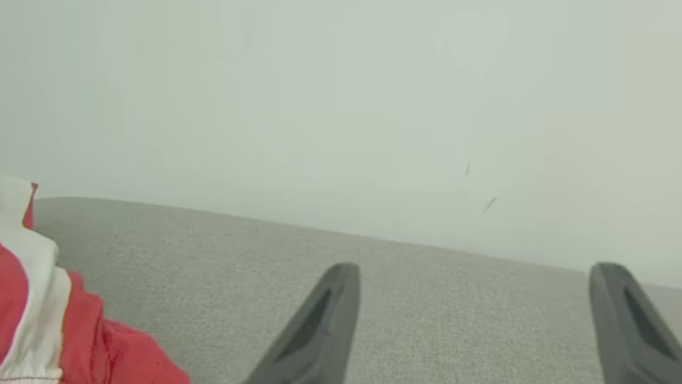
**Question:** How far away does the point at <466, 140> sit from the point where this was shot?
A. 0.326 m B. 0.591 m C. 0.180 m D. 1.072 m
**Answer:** B

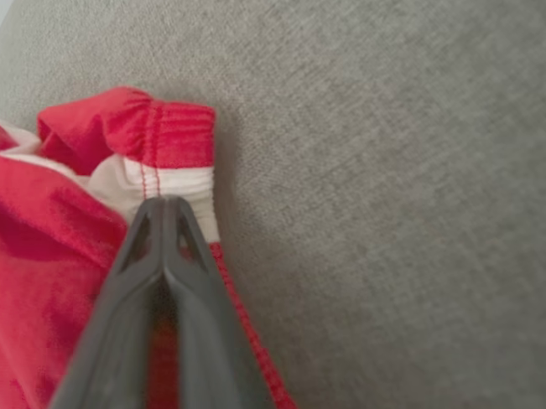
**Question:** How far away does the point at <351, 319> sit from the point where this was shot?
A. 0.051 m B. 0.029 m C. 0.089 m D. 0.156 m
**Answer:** C

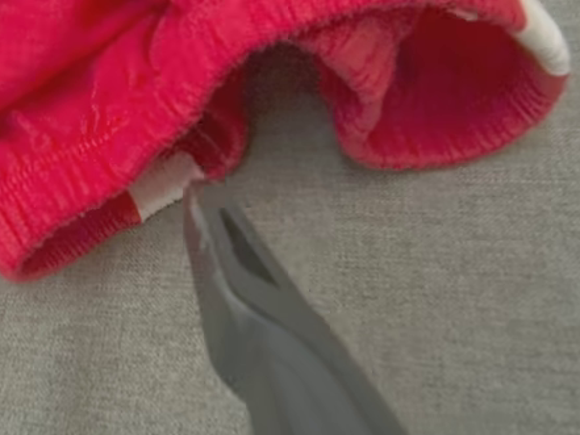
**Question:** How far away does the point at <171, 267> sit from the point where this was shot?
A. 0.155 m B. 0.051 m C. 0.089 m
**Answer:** A

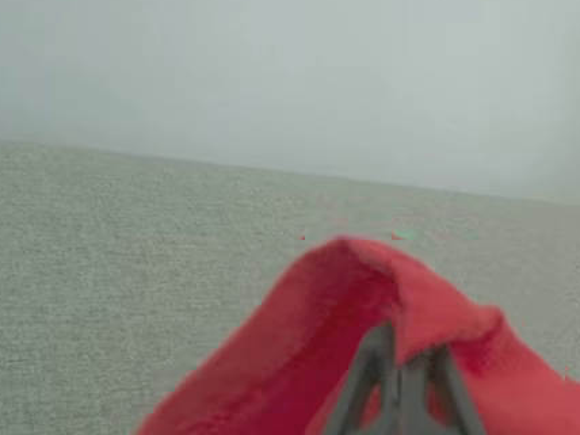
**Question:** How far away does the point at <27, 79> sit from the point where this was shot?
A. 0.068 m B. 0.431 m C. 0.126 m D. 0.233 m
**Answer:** B

